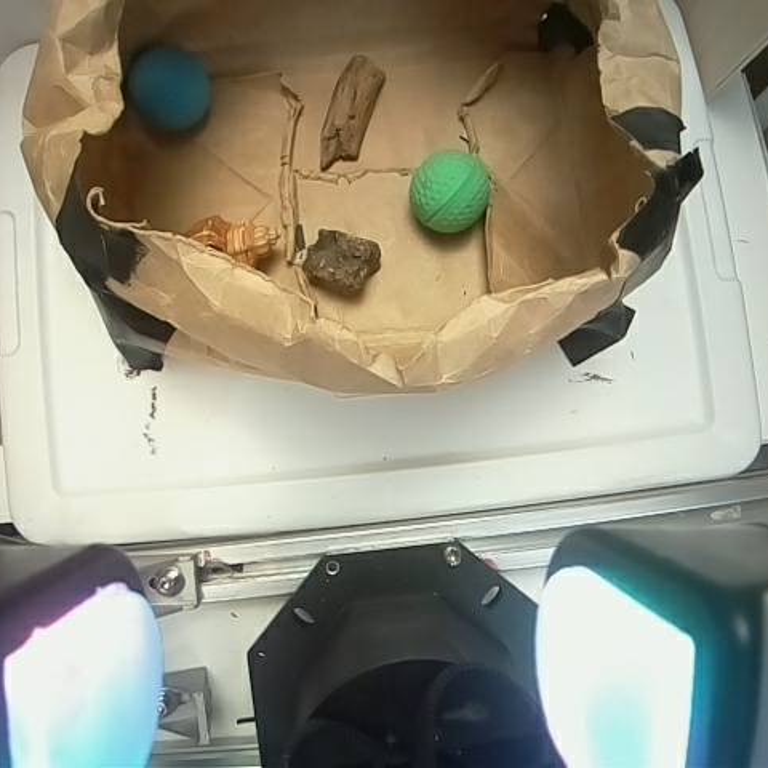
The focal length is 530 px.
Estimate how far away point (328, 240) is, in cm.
26.6
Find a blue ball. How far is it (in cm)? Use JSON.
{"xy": [168, 88], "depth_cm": 26.0}
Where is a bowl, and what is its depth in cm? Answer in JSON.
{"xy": [373, 360], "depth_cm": 15.1}
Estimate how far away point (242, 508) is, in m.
0.28
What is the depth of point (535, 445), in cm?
27.4
